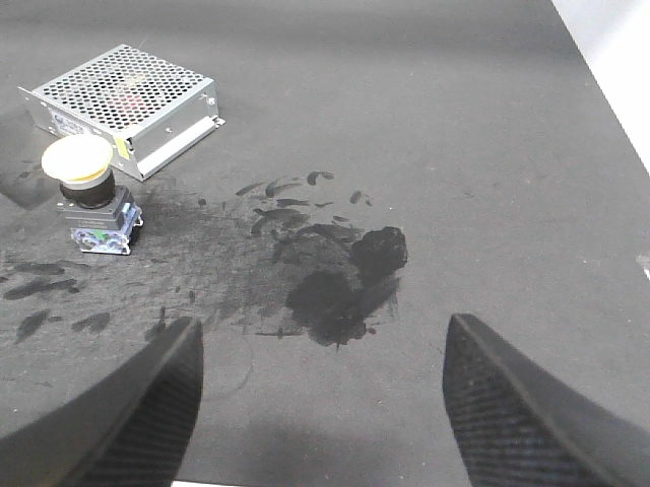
1. Operator check: the yellow cap left or right of TCP? Tell me briefly.
From the hand's current position, the yellow cap is to the left.
2. Along the approach axis only, how far from the fingertips to the yellow cap? A rough figure will do. Tell me briefly.
Looking down the gripper's axis, the fingertips are behind the yellow cap by 8 inches.
